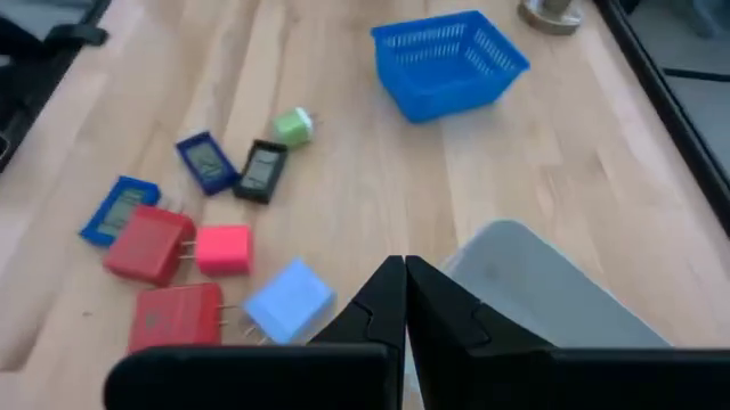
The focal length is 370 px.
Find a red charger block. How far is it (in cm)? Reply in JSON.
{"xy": [143, 256], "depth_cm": 27.6}
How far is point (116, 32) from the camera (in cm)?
44.2
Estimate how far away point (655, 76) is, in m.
0.502
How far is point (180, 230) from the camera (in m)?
0.292
